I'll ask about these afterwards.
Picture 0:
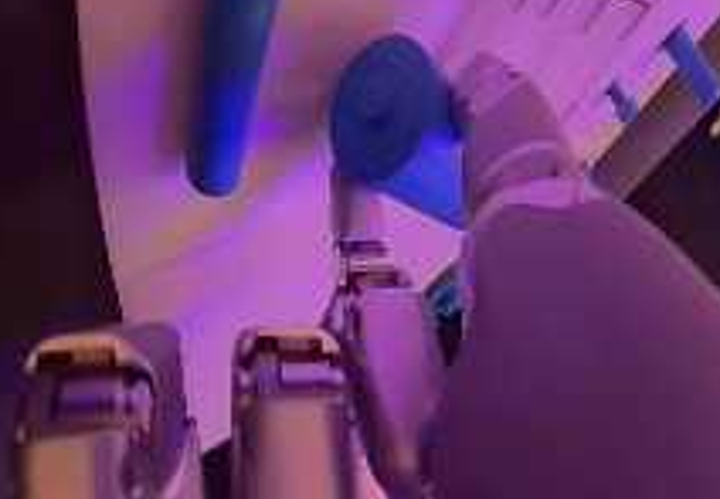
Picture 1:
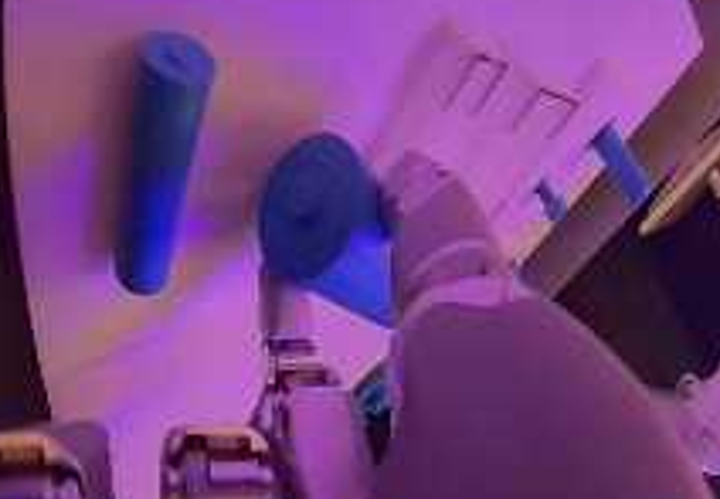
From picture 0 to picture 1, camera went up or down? up
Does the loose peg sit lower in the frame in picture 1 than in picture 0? yes
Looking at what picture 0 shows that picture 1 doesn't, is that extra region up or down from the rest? down
